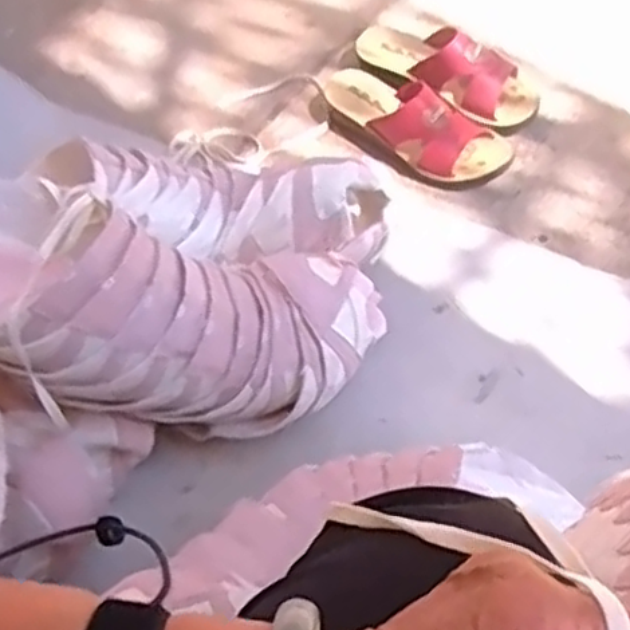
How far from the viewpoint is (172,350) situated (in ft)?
2.35

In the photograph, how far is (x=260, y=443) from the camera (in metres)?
0.86

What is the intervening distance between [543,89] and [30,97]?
593 millimetres

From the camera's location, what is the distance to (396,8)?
1.13m

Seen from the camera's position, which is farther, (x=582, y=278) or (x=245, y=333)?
(x=582, y=278)

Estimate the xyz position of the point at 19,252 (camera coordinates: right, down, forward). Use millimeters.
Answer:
(-237, -49, 747)

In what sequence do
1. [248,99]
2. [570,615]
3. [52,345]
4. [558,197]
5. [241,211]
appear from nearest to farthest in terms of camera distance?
[570,615]
[52,345]
[241,211]
[558,197]
[248,99]

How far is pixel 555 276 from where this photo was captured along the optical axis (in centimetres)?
89.5

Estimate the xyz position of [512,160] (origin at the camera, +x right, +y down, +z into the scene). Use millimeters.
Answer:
(219, -171, 974)

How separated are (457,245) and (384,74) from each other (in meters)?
0.26

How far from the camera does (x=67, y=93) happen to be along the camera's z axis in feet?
3.62

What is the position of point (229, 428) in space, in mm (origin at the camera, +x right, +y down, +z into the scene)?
(-76, 103, 809)

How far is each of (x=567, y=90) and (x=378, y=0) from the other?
28.1 centimetres

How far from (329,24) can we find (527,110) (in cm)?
29.0

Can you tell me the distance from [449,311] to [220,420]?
0.870ft

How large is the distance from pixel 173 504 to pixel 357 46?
564mm

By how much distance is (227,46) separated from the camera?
1.14m

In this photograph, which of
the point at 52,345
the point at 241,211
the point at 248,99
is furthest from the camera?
the point at 248,99

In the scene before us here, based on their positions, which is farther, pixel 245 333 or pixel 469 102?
pixel 469 102

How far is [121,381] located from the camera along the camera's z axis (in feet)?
2.34

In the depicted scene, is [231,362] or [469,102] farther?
[469,102]

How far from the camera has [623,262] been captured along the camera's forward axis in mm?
903

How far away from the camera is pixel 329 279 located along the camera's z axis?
2.572ft
